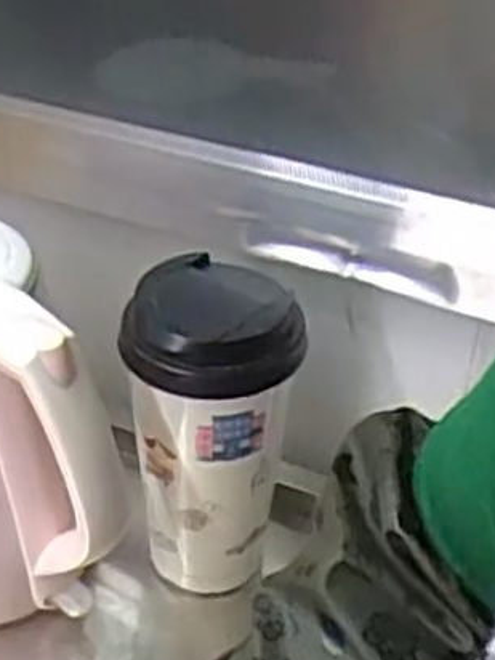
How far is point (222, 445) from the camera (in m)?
0.534
